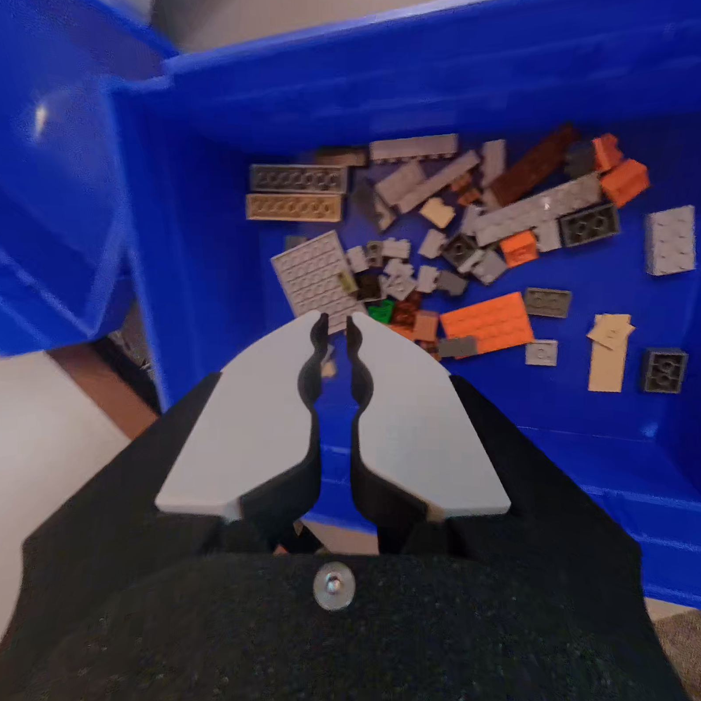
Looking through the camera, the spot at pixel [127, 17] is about 14 cm away.
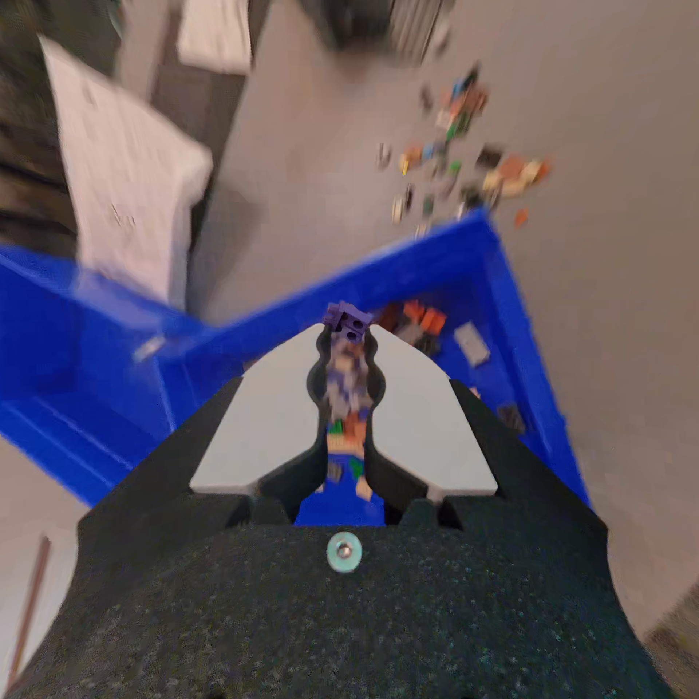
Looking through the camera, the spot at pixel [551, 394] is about 21 cm away.
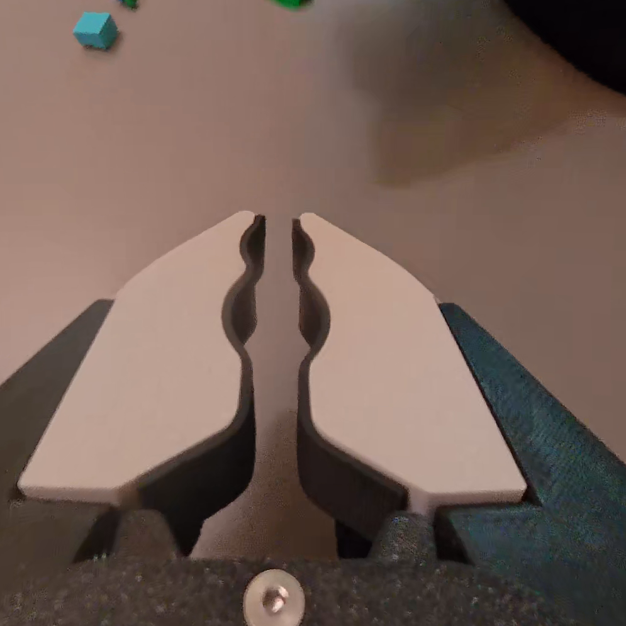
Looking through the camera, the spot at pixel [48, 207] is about 20 cm away.
